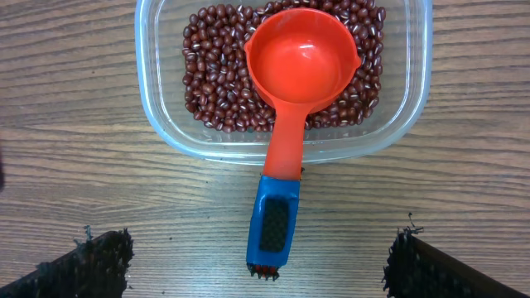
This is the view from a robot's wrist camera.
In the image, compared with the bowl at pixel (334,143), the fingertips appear lower.
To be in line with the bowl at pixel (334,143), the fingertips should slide 4.0 cm right.
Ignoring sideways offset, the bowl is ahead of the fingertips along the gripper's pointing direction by 6.8 cm.
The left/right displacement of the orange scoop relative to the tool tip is 2.4 cm right.
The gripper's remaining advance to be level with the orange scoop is 11.5 cm.
